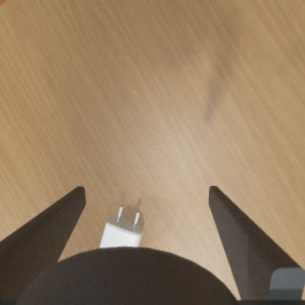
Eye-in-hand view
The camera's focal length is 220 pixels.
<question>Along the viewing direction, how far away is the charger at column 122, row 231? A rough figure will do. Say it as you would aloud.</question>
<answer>twenty-three centimetres</answer>
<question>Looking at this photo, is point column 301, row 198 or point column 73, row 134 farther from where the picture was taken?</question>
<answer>point column 73, row 134</answer>
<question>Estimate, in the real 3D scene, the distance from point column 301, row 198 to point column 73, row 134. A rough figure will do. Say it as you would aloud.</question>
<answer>twenty-five centimetres</answer>
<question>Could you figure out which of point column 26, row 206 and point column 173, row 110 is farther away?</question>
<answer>point column 26, row 206</answer>
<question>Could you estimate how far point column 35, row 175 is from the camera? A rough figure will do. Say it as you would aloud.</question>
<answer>twenty-seven centimetres</answer>
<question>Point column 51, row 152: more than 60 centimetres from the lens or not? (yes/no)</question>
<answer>no</answer>
